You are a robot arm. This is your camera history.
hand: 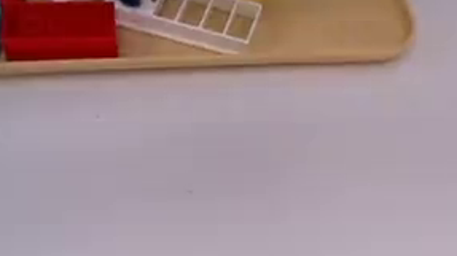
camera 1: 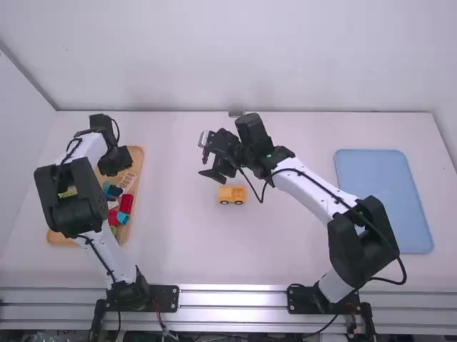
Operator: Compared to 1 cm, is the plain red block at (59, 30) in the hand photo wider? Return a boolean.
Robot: true
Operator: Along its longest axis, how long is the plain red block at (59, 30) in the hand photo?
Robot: 6.5 cm
